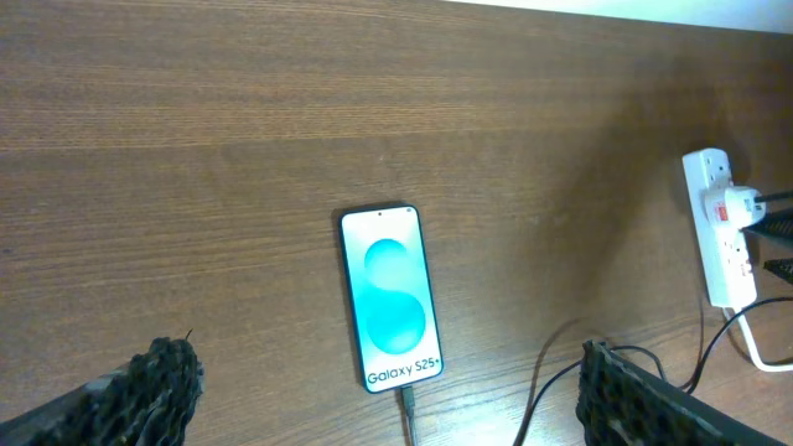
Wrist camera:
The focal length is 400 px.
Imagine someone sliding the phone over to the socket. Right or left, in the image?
right
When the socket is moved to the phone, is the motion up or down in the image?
down
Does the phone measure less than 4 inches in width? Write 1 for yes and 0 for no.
1
